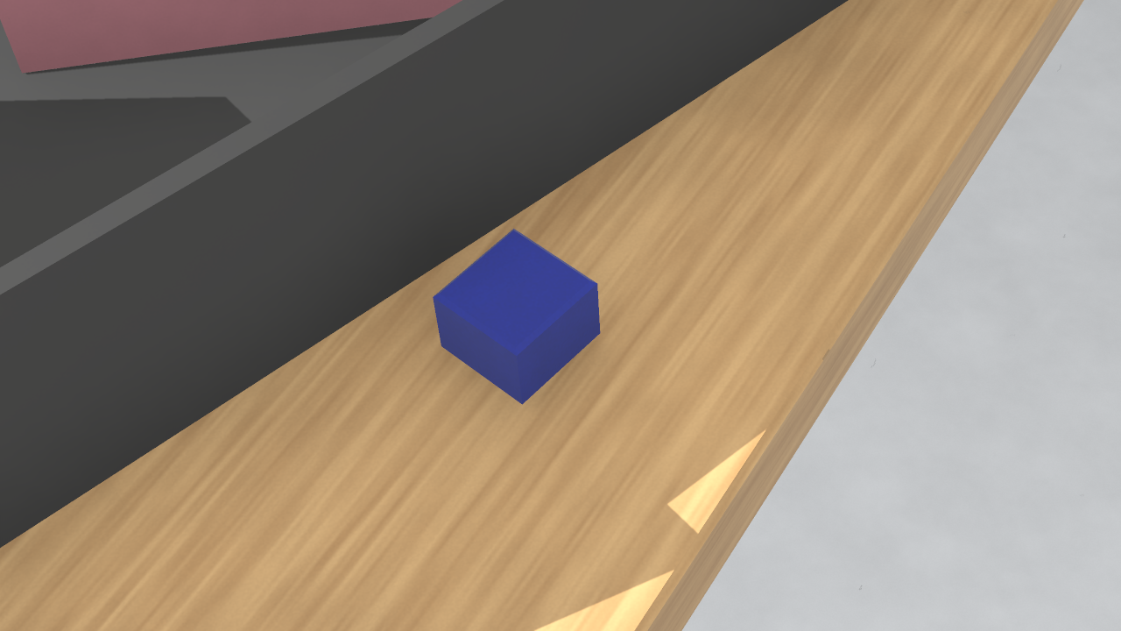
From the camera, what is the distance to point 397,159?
423 mm

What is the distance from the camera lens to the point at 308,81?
1.654ft

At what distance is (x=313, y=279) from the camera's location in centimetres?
43.0

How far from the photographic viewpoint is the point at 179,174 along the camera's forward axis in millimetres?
383

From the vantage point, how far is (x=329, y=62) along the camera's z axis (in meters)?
0.51

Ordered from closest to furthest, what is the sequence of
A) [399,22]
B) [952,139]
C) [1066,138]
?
[952,139] → [399,22] → [1066,138]

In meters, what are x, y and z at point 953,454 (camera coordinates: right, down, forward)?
(0.261, 0.092, 1.139)

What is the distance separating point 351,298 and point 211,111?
0.09 metres

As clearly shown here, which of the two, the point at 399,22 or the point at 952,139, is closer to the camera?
the point at 952,139

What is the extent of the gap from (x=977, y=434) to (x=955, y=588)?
0.12m

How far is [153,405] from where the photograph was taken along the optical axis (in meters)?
0.42

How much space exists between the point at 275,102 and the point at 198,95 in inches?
0.93

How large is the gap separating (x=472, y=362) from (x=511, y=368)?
0.02 metres

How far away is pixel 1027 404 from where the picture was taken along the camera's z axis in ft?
3.81

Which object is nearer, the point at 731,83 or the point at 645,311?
the point at 645,311

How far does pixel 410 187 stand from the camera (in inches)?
17.05

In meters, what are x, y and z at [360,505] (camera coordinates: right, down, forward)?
(-0.048, 0.046, 0.415)

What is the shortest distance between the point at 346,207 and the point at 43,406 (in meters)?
0.09

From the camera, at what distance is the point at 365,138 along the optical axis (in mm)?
411

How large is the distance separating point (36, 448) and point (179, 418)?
40 millimetres

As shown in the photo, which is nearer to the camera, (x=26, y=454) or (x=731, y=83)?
(x=26, y=454)

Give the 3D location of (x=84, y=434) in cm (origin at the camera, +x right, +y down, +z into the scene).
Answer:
(-11.3, 2.8, 40.8)

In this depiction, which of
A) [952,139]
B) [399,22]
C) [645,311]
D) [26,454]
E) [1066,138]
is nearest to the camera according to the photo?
[26,454]
